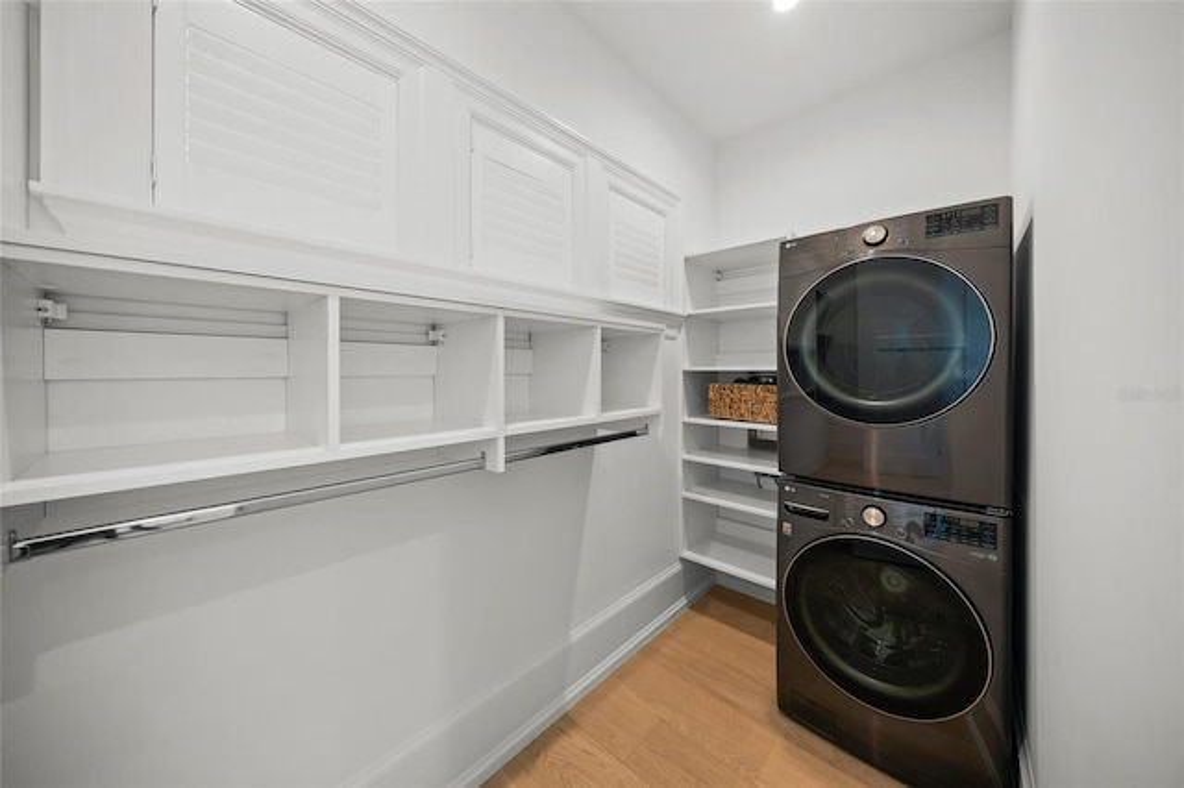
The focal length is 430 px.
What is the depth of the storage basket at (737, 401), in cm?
223.7
